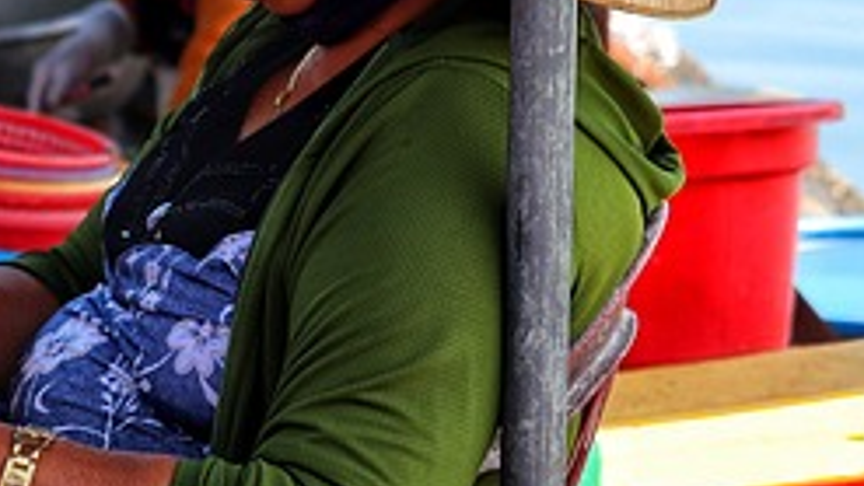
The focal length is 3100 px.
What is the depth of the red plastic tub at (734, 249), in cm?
403.1
